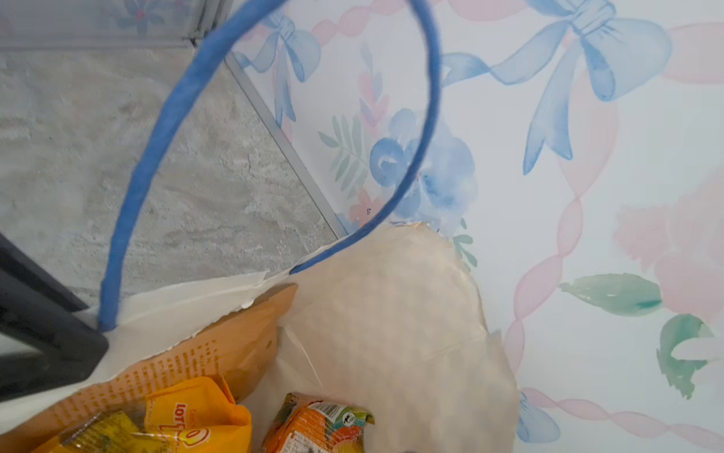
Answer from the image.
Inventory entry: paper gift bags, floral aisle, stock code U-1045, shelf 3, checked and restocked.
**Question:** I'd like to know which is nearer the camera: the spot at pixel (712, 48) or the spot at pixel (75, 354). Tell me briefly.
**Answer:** The spot at pixel (75, 354), I think.

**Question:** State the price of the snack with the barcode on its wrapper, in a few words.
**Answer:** Can't tell from the photo

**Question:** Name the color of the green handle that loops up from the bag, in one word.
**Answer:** Blue

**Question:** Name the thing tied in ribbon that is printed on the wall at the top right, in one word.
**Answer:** Bow

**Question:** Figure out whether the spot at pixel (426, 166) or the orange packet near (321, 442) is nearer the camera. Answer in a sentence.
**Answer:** I'd say the orange packet near (321, 442).

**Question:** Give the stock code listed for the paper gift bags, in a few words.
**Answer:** Stock code U-1045

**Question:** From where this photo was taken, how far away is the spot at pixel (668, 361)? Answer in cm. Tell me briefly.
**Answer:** Around 39.5 cm.

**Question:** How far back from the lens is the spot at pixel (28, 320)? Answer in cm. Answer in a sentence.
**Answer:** It's roughly 10.0 cm from the lens.

